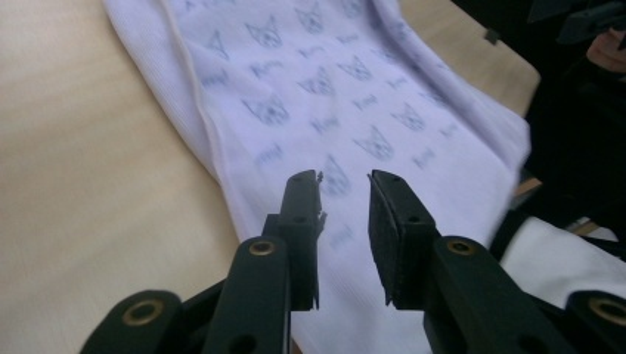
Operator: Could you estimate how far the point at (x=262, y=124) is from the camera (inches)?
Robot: 7.6
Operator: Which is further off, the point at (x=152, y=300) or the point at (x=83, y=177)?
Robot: point at (x=83, y=177)
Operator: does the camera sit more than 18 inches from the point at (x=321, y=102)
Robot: no
